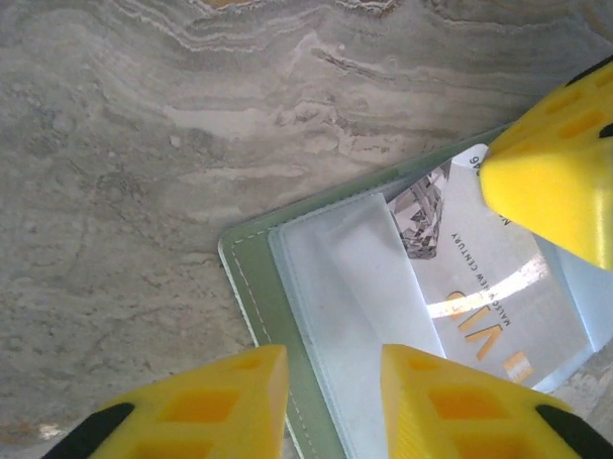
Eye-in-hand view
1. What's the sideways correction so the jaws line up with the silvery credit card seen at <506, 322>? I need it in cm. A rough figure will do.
Approximately 6 cm to the right.
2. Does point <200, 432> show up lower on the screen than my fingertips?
Yes.
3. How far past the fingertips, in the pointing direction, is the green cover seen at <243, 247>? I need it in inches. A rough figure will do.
1 in or so.
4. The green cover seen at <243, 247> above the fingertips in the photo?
Yes.
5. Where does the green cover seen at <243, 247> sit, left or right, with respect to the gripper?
Looks like left.
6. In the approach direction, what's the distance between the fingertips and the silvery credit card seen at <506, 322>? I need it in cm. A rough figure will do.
About 4 cm along the axis.
